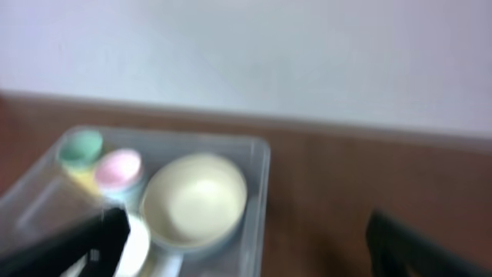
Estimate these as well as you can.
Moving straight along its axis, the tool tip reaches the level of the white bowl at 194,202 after 30.2 centimetres.
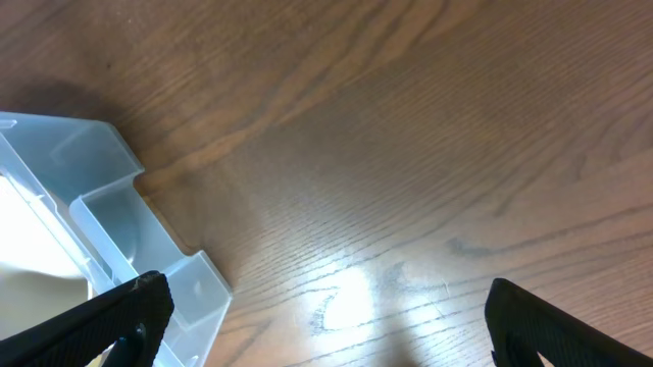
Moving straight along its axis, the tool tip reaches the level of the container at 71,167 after 18.3 centimetres.
